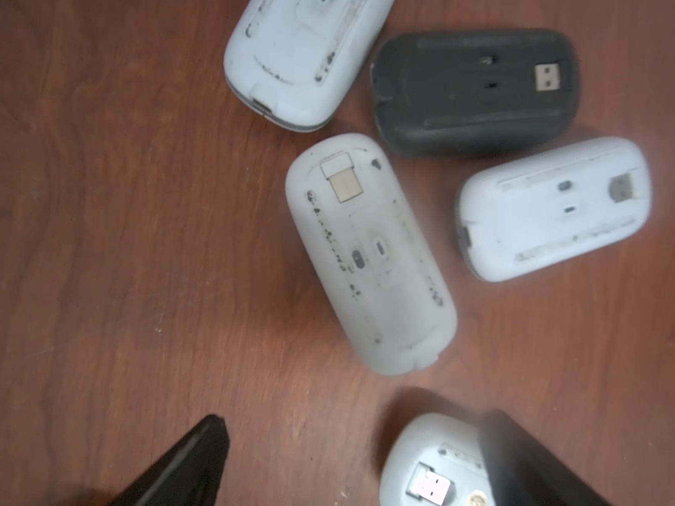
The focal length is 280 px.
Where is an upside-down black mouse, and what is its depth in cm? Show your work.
Pixel: (475, 92)
Endpoints: (371, 96), (579, 89)
Size in the image = sqrt((579 - 371)**2 + (96 - 89)**2) = 208 px
True size ~ 10.7 cm
Depth = focal length * true size / size in the image = 280 * 10.7 / 208 = 14.4 cm
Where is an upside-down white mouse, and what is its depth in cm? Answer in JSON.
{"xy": [427, 464], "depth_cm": 13.7}
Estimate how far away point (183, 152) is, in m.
0.148
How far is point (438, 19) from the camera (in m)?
0.161
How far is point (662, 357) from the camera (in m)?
0.177
